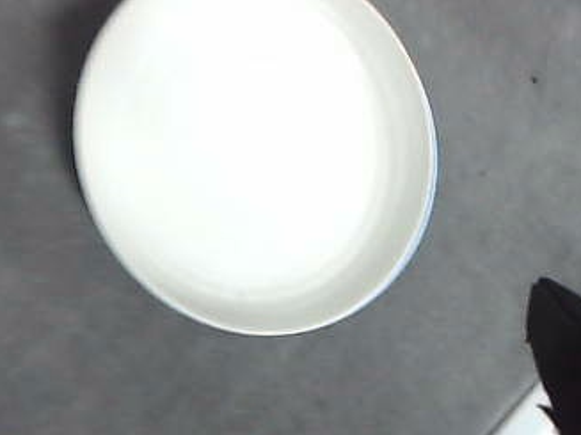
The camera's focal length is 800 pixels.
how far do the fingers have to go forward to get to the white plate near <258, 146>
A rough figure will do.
About 30 centimeters.
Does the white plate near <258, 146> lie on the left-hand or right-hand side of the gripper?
Right.
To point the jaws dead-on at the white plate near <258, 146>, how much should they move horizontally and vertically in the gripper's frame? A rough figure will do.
Right by 1 centimeter, then down by 10 centimeters.
